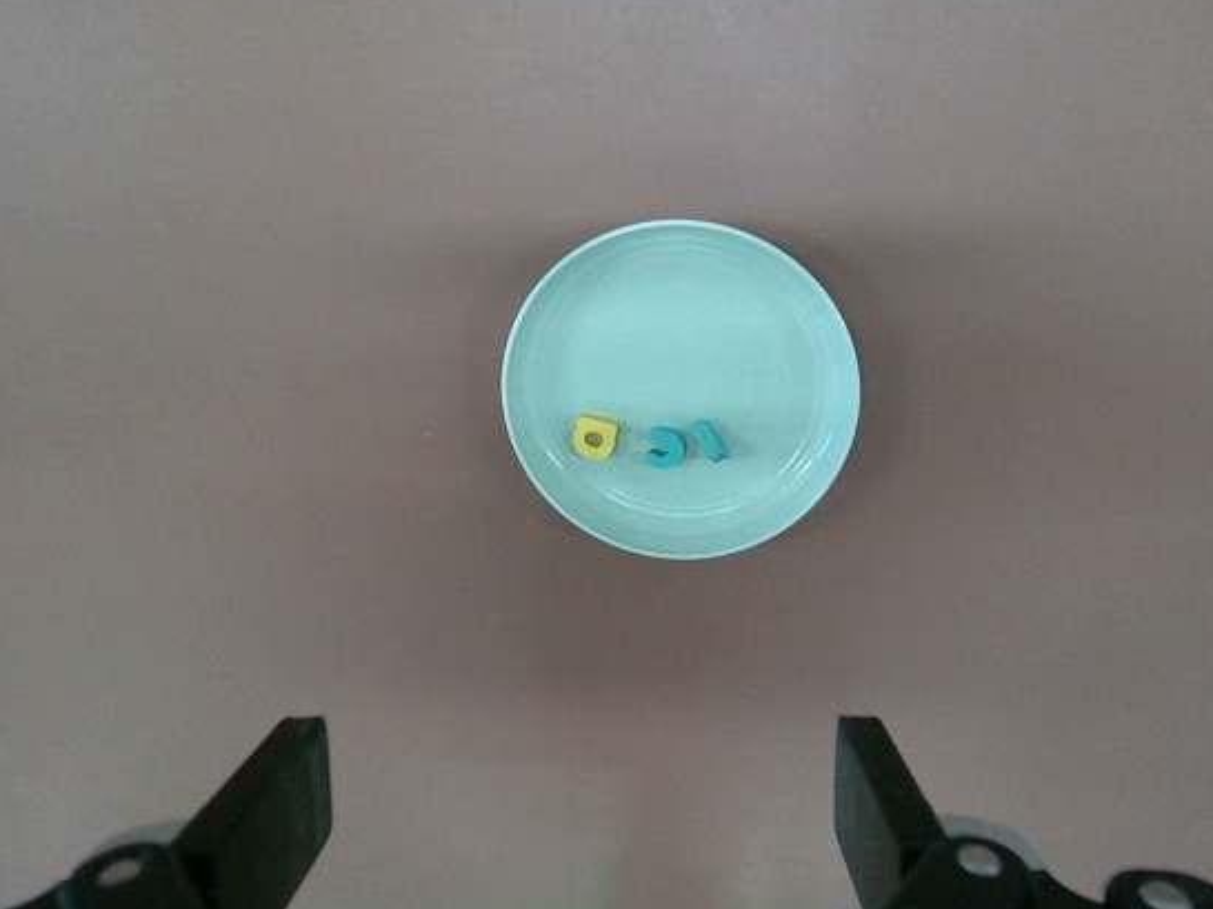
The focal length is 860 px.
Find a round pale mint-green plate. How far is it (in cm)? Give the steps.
Location: (674, 323)
Opposite edges: (503, 390), (858, 390)
Size in pixels = 858 - 503 = 355 px
True size ~ 19.6 cm
Depth = focal length * true size / size in pixels = 860 * 19.6 / 355 = 47.5 cm
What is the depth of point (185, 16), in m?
0.454
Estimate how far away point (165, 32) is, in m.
0.457
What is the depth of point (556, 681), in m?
0.576
